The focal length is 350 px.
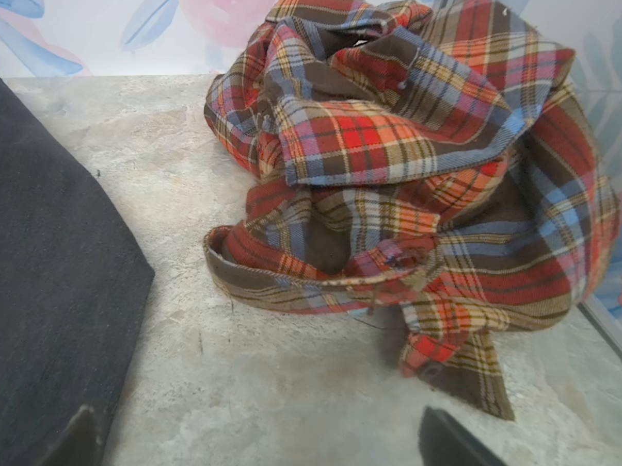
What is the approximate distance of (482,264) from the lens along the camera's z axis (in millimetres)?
213

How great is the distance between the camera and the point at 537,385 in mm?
205

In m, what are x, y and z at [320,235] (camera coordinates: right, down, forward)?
(0.003, 0.002, 0.205)

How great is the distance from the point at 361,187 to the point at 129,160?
0.626 ft

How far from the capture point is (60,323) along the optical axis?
156mm

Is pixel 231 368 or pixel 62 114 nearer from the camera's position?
pixel 231 368

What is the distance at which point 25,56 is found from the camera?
1.094 feet

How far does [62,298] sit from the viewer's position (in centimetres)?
16.4

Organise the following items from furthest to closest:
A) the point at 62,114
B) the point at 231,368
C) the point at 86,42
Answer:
the point at 86,42 → the point at 62,114 → the point at 231,368

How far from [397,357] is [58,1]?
42.7 cm

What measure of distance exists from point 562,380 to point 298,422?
147 millimetres

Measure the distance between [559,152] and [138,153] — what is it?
28.9 centimetres

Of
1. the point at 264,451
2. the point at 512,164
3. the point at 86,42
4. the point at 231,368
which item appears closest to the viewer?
the point at 264,451

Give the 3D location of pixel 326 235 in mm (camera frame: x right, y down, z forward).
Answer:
(7, 1, 206)

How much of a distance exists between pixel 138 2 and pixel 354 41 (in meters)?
0.251

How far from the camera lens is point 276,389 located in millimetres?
175

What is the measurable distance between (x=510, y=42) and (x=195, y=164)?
21.9 centimetres

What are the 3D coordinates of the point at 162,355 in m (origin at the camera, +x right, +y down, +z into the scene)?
(-0.079, 0.061, 0.173)

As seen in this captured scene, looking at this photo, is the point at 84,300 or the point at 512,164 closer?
the point at 84,300

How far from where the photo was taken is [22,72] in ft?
1.122

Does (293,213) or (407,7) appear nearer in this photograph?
(293,213)

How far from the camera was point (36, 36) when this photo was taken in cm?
32.6

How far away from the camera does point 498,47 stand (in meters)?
0.213
